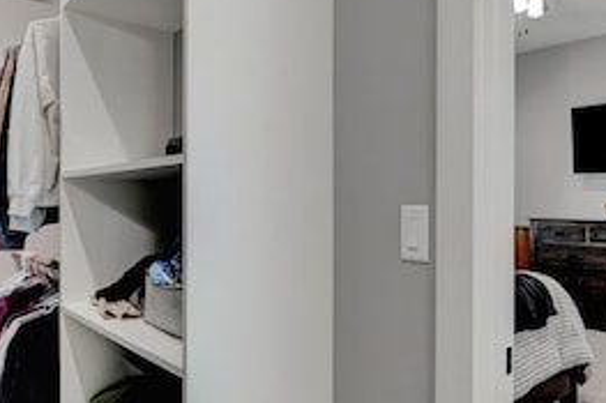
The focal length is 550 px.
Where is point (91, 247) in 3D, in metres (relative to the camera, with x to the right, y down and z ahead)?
(-0.67, 0.15, 1.79)

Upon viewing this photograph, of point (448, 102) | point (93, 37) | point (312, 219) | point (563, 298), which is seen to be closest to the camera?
point (448, 102)

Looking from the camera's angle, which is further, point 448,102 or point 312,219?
point 312,219

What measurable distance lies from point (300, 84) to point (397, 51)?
224 mm

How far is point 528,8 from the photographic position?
128 inches

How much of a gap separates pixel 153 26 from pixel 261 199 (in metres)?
1.04

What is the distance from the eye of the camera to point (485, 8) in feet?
3.33

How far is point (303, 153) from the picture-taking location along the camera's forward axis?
48.6 inches

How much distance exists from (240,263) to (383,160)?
38cm

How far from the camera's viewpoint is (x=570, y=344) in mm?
2902

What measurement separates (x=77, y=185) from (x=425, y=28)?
1.19 m

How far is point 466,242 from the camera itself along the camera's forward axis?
1016mm

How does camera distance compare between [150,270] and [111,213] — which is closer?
[150,270]

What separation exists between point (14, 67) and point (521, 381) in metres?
2.49

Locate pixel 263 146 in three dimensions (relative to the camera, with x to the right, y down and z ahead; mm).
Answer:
(-80, -118, 1171)

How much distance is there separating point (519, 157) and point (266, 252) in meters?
5.28

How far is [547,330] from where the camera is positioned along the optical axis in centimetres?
279

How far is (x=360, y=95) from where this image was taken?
1.23m

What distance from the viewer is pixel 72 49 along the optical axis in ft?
5.68

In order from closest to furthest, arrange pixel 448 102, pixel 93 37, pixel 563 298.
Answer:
pixel 448 102
pixel 93 37
pixel 563 298

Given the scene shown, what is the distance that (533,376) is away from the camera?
2609 millimetres

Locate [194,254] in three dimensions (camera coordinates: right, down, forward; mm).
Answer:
(-206, 102, 1072)

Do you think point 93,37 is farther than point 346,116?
Yes
